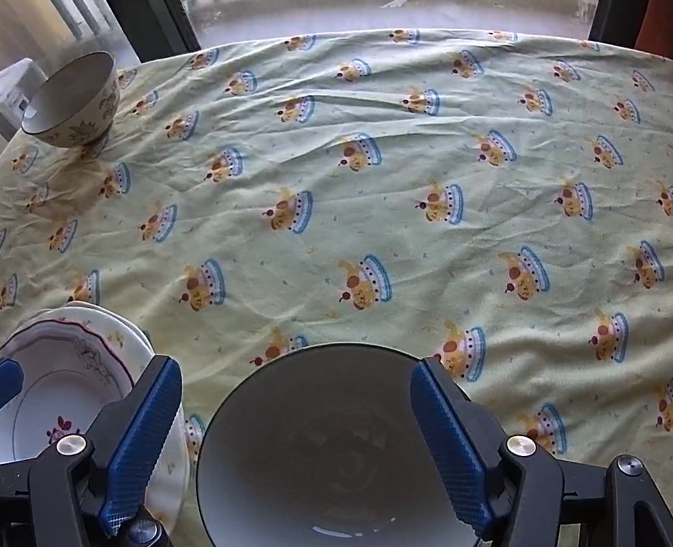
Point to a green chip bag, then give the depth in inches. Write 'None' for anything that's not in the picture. None
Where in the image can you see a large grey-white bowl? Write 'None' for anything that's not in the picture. [338, 474]
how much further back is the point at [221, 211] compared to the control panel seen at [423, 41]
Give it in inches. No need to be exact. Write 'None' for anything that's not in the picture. None
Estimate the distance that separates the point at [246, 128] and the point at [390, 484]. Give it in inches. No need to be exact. It's about 13 inches.
